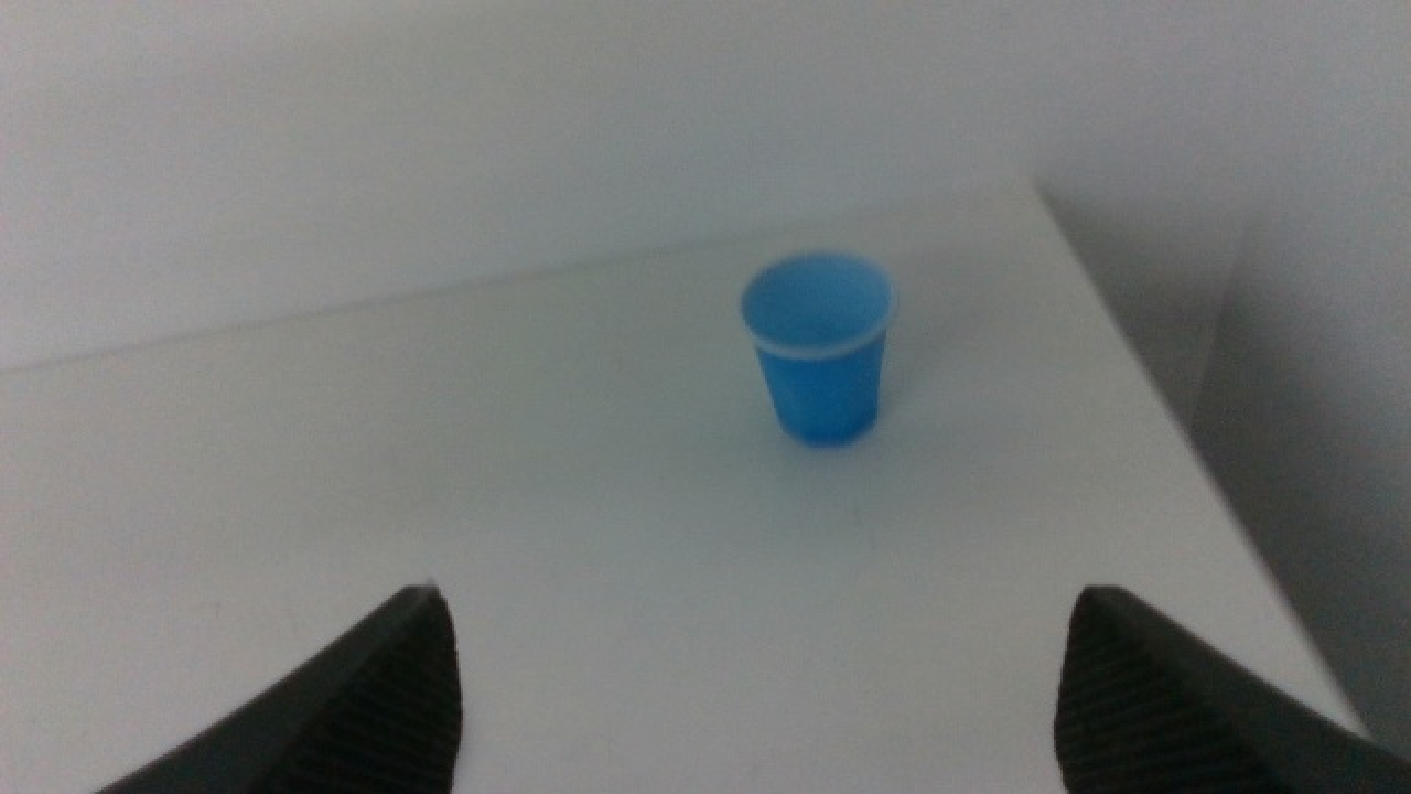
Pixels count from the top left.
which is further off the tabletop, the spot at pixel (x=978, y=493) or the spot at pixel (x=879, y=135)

The spot at pixel (x=879, y=135).

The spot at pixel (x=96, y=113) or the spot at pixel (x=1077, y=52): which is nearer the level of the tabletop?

The spot at pixel (x=1077, y=52).

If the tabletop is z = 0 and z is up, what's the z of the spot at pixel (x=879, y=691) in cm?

Roughly 0.0 centimetres.

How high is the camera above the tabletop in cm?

Roughly 35.8 centimetres.

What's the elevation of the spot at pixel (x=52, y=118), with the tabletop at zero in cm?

Roughly 15.8 centimetres.

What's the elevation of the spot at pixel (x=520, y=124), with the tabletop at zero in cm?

Roughly 10.2 centimetres.

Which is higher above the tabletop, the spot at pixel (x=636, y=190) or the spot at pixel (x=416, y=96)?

The spot at pixel (x=416, y=96).

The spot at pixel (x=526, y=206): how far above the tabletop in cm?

Roughly 5.1 centimetres.

